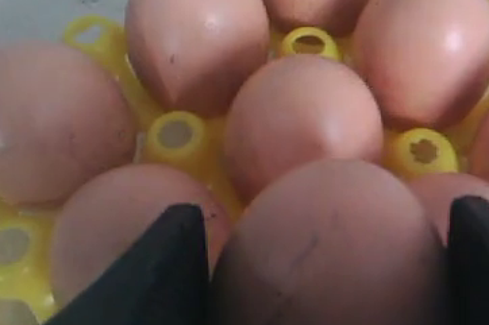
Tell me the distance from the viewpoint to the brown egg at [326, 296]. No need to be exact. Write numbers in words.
ten centimetres

